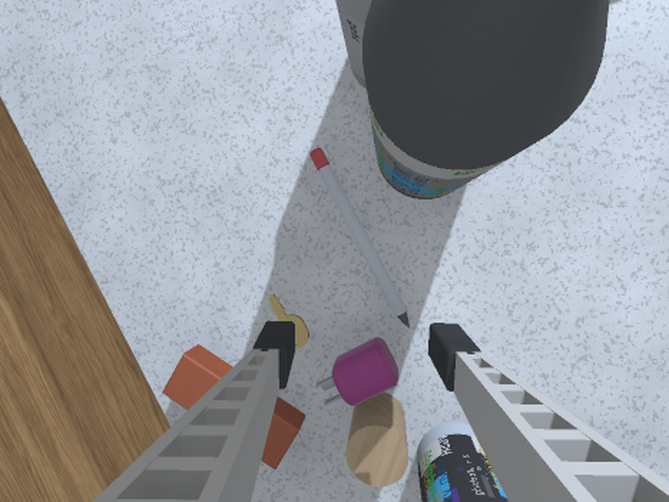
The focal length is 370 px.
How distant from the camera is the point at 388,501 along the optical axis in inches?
10.39

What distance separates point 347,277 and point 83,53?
0.265 meters

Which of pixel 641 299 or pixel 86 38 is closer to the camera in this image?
pixel 641 299

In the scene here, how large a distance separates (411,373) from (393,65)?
21.3cm

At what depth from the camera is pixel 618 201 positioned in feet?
0.758

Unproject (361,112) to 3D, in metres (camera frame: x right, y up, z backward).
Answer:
(0.019, 0.096, -0.251)

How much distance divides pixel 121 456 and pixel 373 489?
1.132m

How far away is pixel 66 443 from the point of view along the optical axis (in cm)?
111.0

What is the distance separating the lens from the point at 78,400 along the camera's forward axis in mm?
1096

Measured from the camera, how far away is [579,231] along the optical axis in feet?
0.772

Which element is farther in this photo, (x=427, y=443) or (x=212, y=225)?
(x=212, y=225)

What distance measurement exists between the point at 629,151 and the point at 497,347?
5.92 inches

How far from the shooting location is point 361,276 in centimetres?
25.7

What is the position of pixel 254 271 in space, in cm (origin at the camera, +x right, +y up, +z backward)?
(-5.9, -1.5, -26.9)

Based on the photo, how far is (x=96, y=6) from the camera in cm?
27.4

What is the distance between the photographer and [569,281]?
238 millimetres
